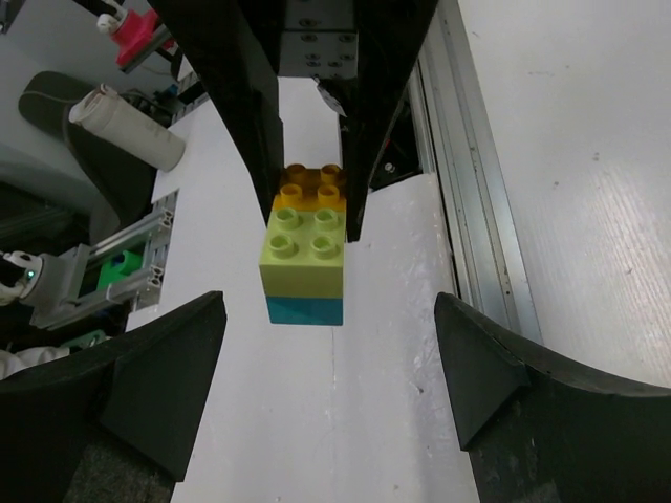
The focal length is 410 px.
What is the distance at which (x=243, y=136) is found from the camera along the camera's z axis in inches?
6.31

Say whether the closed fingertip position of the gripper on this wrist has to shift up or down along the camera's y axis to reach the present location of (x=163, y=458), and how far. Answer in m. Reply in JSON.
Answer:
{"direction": "down", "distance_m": 0.032}

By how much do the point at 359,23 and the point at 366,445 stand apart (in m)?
0.379

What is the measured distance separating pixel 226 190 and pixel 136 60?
90.0cm

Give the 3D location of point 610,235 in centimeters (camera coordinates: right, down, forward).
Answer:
(22.5, -1.1, 34.5)

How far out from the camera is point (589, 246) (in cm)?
35.1

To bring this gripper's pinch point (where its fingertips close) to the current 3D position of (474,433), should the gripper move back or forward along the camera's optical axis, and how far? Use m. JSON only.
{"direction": "back", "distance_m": 0.045}

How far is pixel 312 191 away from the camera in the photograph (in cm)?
18.2

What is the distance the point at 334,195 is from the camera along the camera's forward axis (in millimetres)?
175

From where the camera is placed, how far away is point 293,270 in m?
0.153

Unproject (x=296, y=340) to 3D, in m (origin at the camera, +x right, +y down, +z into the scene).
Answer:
(-0.059, 0.111, 0.501)

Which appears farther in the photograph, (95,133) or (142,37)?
(142,37)

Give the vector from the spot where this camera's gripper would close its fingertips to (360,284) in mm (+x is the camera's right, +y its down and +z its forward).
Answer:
(24, 22, 324)

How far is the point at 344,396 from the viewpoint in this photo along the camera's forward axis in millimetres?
432

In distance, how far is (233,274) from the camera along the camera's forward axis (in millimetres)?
616

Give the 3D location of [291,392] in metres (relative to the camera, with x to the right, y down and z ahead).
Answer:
(-0.061, 0.167, 0.476)

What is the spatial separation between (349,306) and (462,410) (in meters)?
0.358

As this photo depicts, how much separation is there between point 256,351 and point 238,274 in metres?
0.130

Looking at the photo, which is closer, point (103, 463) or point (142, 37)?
point (103, 463)

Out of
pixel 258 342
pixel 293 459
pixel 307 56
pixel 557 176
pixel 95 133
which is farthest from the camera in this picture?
pixel 95 133

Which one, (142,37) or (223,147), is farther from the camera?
(142,37)

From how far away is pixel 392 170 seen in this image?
1.647 ft

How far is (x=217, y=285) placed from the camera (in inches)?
24.71

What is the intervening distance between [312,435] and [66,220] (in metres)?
3.096

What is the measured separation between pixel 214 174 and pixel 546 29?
562 mm

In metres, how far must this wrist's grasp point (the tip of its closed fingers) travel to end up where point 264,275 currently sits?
0.027

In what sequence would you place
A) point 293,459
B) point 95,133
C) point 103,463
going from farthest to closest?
1. point 95,133
2. point 293,459
3. point 103,463
